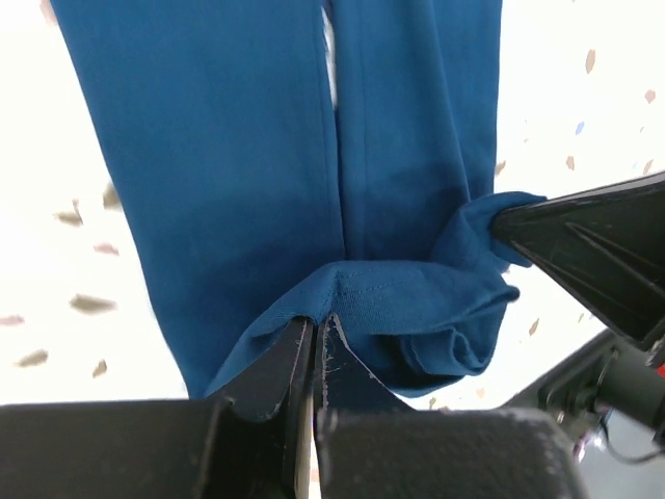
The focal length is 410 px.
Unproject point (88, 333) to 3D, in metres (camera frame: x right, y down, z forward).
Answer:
(-0.106, 0.034, 0.170)

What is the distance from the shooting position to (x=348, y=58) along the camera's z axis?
0.613 ft

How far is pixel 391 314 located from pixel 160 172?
11.1 centimetres

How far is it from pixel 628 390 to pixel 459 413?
0.46m

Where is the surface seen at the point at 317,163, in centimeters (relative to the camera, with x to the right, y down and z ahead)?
(-1.0, -4.3, 19.4)

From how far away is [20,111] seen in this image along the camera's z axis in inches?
5.45

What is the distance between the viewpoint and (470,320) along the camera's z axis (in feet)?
0.65

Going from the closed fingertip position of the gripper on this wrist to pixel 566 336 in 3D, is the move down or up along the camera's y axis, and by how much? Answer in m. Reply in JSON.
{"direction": "down", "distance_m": 0.055}

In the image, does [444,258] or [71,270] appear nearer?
[71,270]

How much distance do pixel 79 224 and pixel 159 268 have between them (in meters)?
0.04

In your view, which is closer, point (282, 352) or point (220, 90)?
point (282, 352)

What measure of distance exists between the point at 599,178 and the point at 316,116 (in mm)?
268

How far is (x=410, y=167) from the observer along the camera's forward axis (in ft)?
0.73

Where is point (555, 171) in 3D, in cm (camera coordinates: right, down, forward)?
(16.1, -6.1, 29.9)

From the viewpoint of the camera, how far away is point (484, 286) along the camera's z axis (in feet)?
0.65

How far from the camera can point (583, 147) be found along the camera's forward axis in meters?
0.31

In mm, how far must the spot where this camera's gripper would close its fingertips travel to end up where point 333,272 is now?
20

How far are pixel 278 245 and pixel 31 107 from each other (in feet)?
0.35

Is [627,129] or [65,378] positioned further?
[627,129]

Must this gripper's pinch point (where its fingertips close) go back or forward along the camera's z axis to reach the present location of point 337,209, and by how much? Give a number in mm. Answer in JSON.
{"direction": "forward", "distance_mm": 58}

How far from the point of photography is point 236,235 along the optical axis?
0.18 m

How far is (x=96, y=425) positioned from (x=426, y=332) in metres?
0.16

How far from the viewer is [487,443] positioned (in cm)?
3.1

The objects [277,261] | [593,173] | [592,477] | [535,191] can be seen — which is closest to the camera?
[277,261]

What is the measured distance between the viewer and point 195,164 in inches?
6.59

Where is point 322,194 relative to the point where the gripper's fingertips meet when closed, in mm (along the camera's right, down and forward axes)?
(0, -53, 52)

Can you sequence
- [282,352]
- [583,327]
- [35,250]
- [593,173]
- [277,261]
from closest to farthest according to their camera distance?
[282,352] < [35,250] < [277,261] < [593,173] < [583,327]
